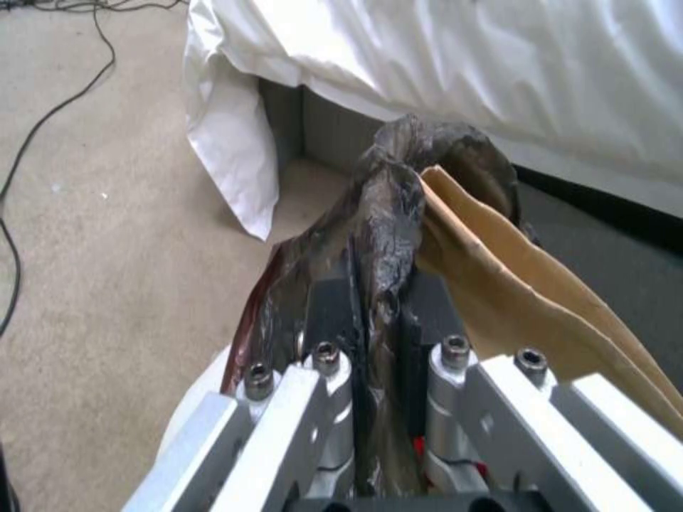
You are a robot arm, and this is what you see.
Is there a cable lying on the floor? Yes, a cable runs along the floor on the left.
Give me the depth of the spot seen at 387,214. Approximately 12.9 centimeters
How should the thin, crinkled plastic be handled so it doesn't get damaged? Grip it firmly but lift it slowly, without dragging it over sharp edges, so it doesn't tear.
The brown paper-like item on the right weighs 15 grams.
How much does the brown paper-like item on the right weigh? 15 grams
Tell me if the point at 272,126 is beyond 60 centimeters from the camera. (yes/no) Yes
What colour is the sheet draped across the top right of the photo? White
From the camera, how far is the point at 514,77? Approximately 51.0 centimeters
